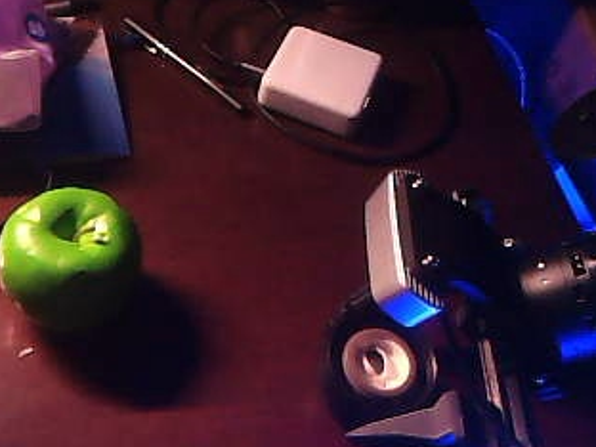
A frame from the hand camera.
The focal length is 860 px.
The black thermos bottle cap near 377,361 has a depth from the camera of 484 mm.
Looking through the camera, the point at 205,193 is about 600 mm away.
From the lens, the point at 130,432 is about 482 mm away.
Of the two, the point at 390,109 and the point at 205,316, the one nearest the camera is the point at 205,316.
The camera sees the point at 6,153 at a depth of 580 mm.
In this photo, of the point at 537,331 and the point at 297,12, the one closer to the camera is the point at 537,331.
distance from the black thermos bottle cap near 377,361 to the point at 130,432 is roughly 140 mm
